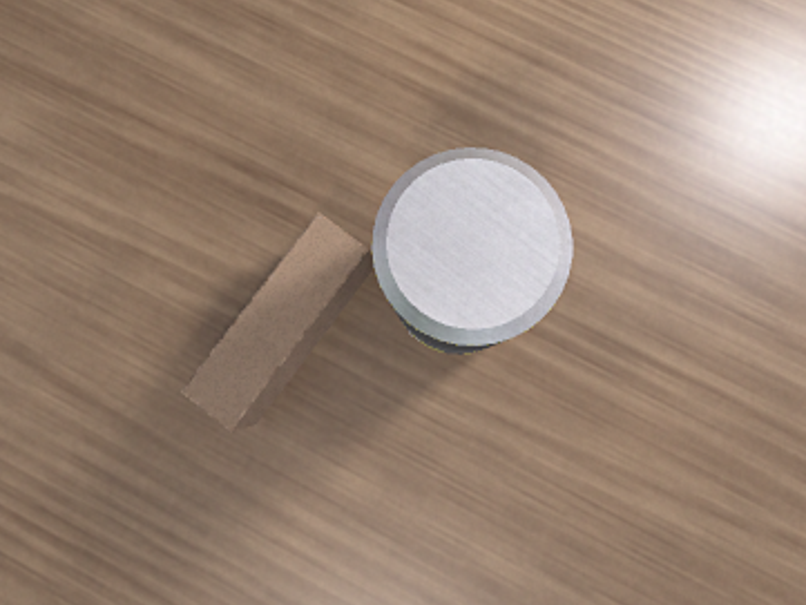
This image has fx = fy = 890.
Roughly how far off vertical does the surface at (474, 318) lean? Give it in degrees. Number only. 87
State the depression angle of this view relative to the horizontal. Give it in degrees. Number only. 85
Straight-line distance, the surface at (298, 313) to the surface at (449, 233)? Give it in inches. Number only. 4
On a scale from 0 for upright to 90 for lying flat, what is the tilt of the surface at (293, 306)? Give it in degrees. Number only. 90
